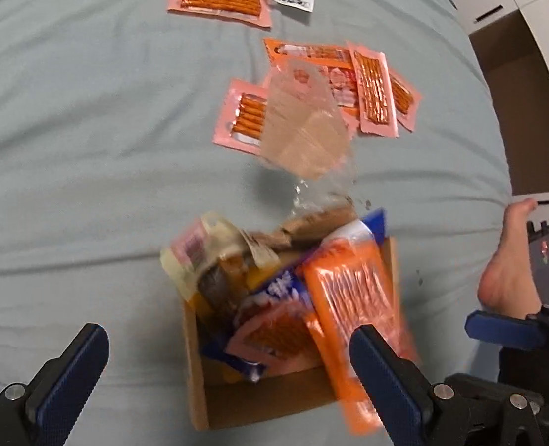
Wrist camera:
(1) Does pixel (60, 154) sit beyond the 400 mm mark from the camera? Yes or no?
Solution: No
(2) Looking at this photo, what's the depth of pixel (216, 18)?
Solution: ~276 mm
(3) I'd like the distance from the camera to pixel (165, 244).
Solution: ~240 mm
(4) For this image, determine the depth of pixel (61, 58).
Solution: ~209 mm
(5) Please report the distance between the lens and pixel (435, 285).
Solution: ~373 mm
